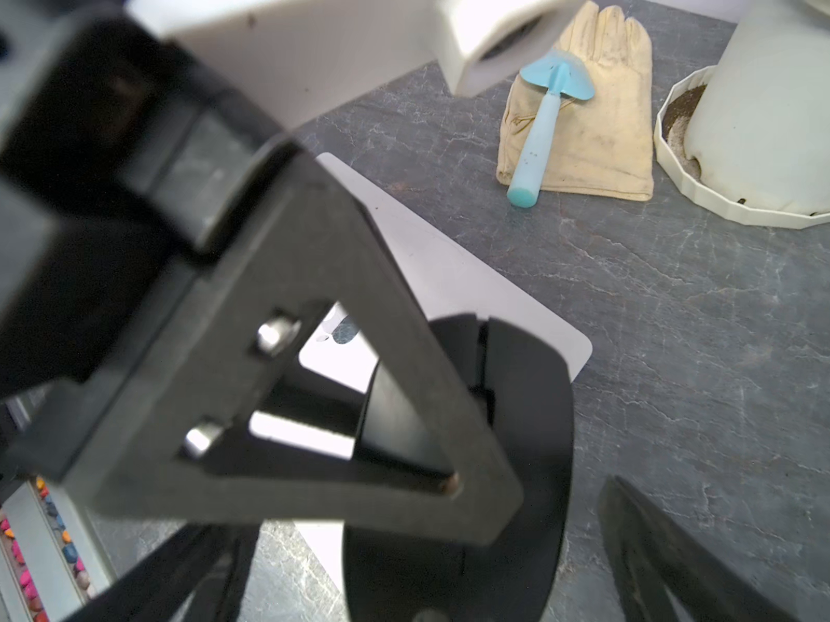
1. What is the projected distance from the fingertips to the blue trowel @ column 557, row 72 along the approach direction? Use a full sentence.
Measured along the approach axis, the fingertips are short of the blue trowel @ column 557, row 72 by 12.9 in.
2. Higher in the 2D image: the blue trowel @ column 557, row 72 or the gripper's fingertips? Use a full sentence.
In the 2D image, the blue trowel @ column 557, row 72 appears higher than the gripper's fingertips.
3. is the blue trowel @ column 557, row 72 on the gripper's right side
yes
